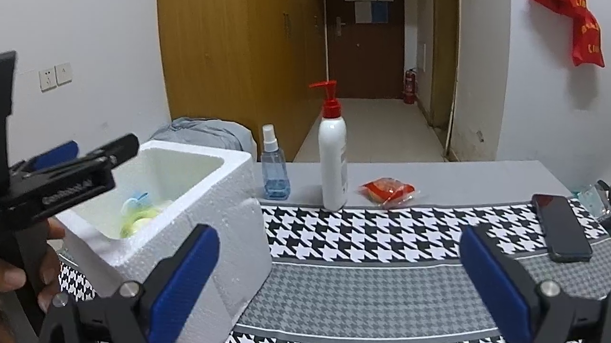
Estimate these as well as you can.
To help someone find the small blue spray bottle located at (274, 170), should I tell them to look left of the red packet located at (388, 191) in the image? yes
Turned a quarter turn clockwise, would the small blue spray bottle located at (274, 170) sit above the red packet located at (388, 191) in the picture? yes
If someone looked at this image through the back of the sheet, on which side of the white pump bottle located at (333, 160) would they see the dark phone located at (561, 231), left or right? left
